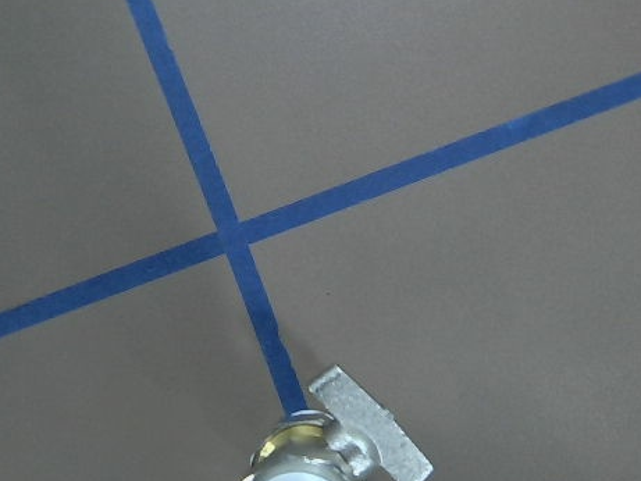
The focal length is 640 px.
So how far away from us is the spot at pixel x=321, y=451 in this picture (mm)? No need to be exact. About 203 mm.
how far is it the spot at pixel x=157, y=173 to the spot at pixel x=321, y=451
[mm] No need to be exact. About 131 mm.
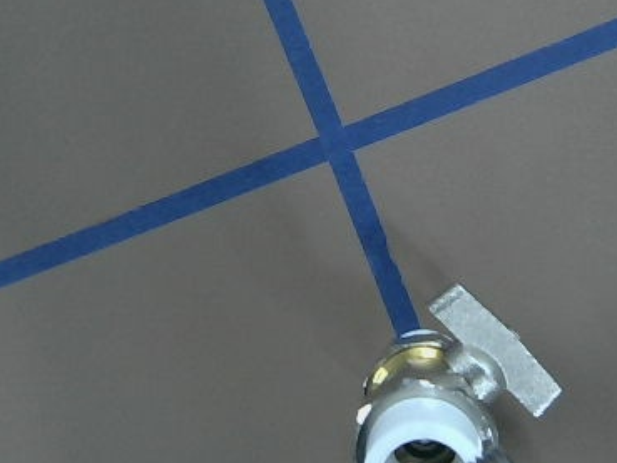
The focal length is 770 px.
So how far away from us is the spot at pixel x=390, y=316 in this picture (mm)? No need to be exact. About 296 mm.
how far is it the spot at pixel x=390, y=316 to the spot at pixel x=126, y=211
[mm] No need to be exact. About 110 mm.
